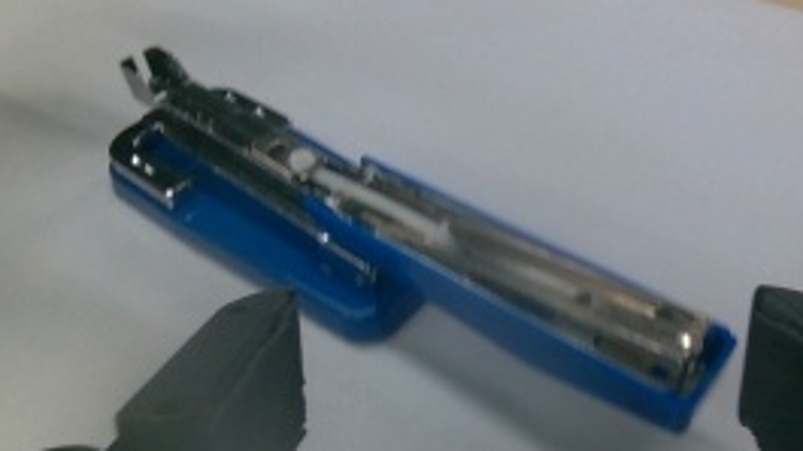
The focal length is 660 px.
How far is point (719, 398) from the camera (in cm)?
16.9
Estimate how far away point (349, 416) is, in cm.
17.0
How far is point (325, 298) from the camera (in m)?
0.18
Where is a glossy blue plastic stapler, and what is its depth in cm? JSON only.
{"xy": [319, 219], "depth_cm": 18.2}
